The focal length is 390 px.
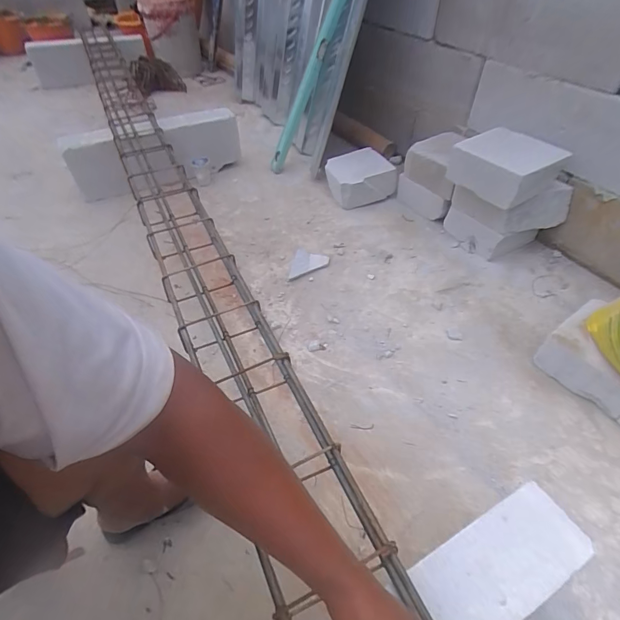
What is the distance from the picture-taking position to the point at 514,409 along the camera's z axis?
2.820ft

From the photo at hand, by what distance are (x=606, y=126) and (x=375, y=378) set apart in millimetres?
872

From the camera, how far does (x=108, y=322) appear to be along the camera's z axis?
26.4 centimetres

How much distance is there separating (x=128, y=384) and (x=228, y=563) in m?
0.553

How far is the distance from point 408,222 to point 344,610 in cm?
127.4

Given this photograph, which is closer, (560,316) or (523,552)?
(523,552)

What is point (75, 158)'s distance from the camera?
156.0cm

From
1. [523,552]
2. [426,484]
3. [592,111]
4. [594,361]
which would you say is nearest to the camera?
[523,552]

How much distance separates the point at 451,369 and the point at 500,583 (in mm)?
528

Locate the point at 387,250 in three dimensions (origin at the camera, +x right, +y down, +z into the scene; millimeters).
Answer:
(256, -196, 1279)

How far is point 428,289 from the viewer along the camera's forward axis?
3.725 feet

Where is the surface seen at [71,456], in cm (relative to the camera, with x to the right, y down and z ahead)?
(-15.5, 9.5, 24.9)

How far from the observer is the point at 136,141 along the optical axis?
56.96 inches

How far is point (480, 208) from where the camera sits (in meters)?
1.153

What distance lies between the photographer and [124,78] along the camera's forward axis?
2199 mm

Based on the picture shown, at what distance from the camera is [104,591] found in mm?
640

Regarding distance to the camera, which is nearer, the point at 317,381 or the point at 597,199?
the point at 317,381

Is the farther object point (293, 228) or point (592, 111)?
point (293, 228)

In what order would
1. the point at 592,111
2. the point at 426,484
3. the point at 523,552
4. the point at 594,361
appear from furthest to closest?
the point at 592,111
the point at 594,361
the point at 426,484
the point at 523,552

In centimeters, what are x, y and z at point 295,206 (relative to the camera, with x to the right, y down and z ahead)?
(-6.0, -41.9, 156.2)

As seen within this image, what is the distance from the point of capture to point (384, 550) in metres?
0.431

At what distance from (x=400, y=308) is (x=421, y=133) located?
1058mm

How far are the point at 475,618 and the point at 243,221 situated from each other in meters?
1.301
